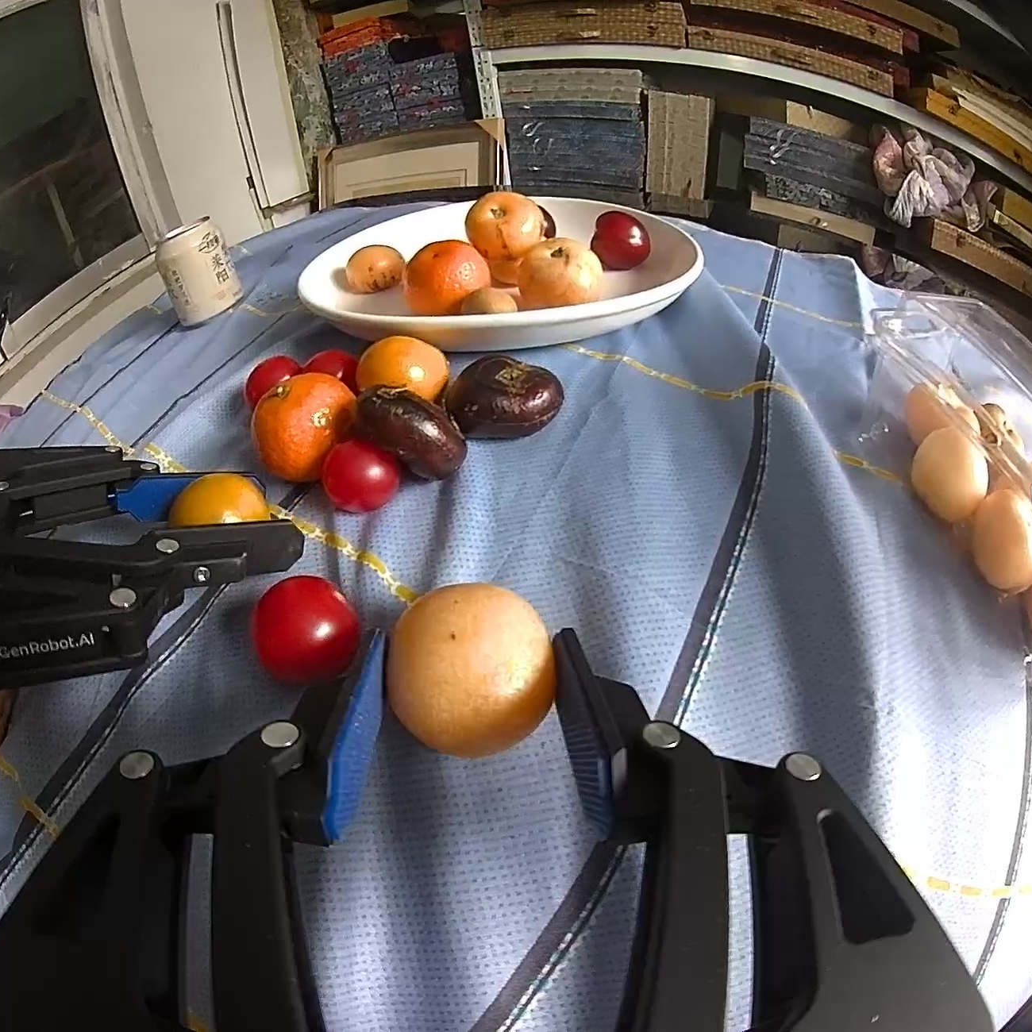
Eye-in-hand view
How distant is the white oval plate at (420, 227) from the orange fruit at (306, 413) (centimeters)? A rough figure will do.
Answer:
27 cm
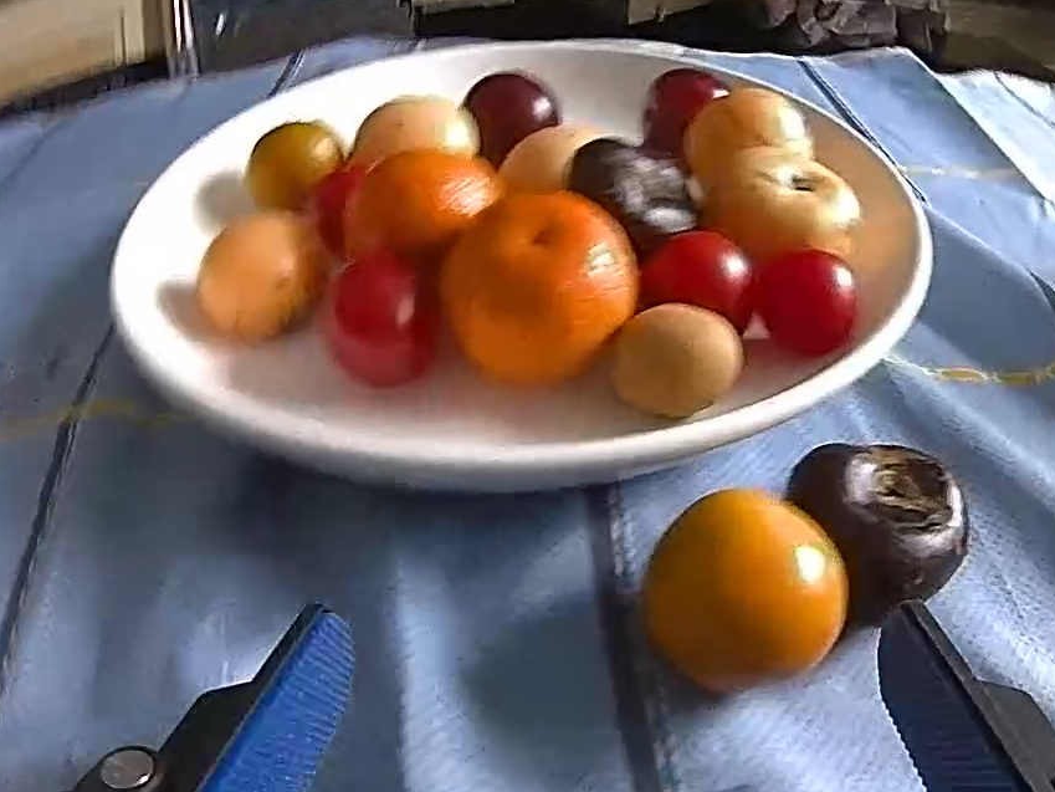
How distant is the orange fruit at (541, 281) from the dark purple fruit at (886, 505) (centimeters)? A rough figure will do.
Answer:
9 cm
